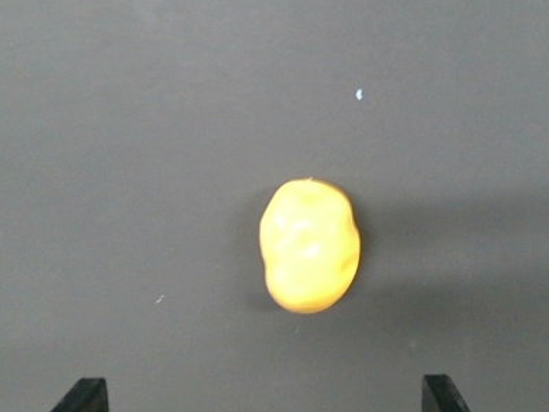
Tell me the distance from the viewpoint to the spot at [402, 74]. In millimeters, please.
383 mm.
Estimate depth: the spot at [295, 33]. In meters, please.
Maybe 0.381 m.
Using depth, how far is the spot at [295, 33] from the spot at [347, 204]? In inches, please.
roughly 5.0 in
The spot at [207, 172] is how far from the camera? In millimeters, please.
Maybe 404 mm.
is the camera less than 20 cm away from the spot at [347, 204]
No
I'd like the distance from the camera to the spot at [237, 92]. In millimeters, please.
391 mm, roughly.
